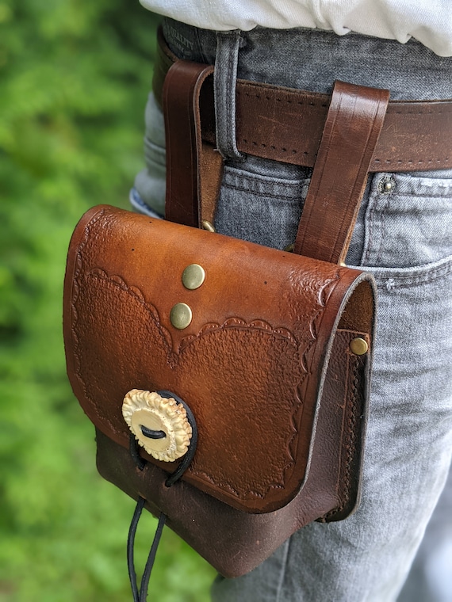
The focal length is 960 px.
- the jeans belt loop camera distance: 20.3 inches
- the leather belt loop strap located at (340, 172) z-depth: 19.4 inches
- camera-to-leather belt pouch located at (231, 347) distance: 19.3 inches
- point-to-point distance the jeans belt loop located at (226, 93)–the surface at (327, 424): 7.3 inches
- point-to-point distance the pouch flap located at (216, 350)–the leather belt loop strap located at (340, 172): 4.4 inches
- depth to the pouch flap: 19.5 inches
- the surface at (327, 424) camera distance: 20.3 inches
